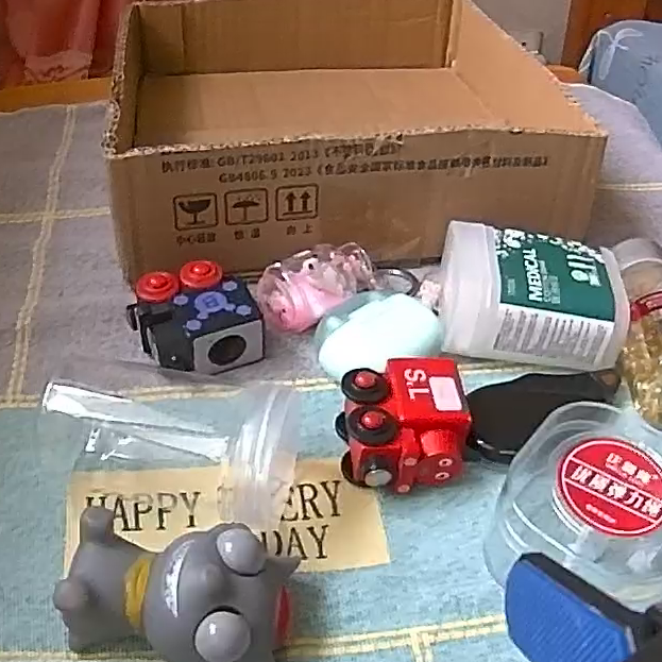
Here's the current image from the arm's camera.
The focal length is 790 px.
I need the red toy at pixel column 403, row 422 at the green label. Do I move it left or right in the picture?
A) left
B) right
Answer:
B)
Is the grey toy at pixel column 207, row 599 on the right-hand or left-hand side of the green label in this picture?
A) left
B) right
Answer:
A)
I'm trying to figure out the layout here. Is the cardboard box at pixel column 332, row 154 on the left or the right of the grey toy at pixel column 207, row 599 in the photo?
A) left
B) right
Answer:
B)
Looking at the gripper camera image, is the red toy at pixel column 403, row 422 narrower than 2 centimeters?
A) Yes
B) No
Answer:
B)
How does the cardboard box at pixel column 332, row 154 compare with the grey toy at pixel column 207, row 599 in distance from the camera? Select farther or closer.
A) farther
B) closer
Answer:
A)
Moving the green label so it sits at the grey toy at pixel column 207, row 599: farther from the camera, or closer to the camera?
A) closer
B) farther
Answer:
A)
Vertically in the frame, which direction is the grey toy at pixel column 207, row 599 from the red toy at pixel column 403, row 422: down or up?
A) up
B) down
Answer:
B)
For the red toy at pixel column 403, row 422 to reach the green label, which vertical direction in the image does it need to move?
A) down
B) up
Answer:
B)
